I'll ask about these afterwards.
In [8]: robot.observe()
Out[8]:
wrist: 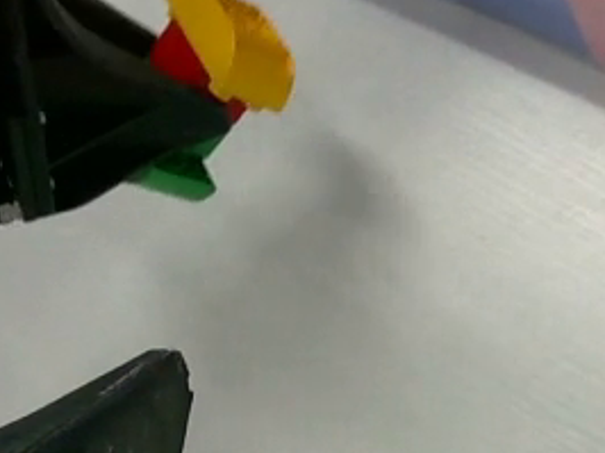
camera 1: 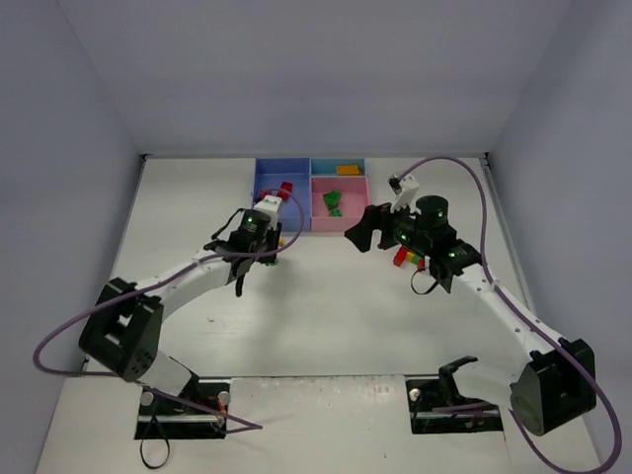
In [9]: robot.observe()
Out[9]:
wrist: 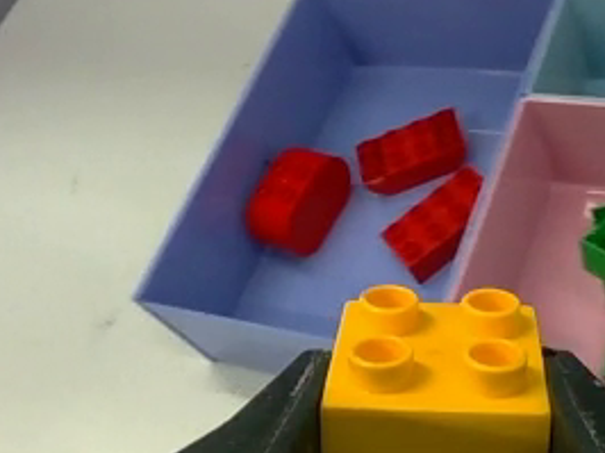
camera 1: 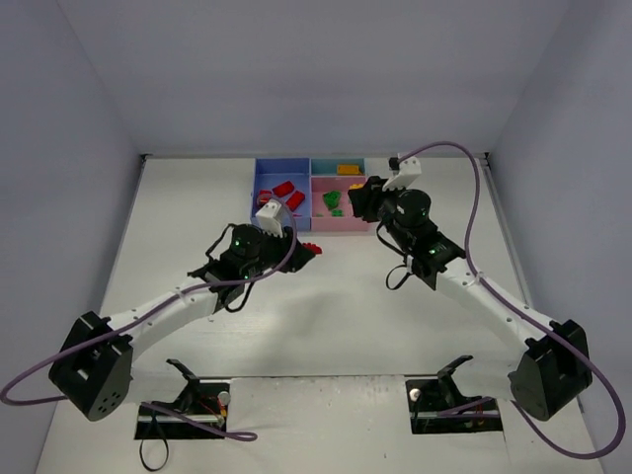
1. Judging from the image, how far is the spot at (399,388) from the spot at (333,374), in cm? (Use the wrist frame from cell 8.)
3.3
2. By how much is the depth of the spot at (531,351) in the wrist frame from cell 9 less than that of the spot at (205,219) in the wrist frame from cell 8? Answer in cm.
32.7
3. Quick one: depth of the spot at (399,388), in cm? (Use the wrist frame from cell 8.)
37.5
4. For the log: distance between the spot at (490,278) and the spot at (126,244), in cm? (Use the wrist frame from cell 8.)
19.9
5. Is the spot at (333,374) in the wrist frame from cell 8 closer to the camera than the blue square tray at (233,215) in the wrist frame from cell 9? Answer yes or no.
yes
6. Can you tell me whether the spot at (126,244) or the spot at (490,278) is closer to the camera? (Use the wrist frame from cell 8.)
spot at (490,278)
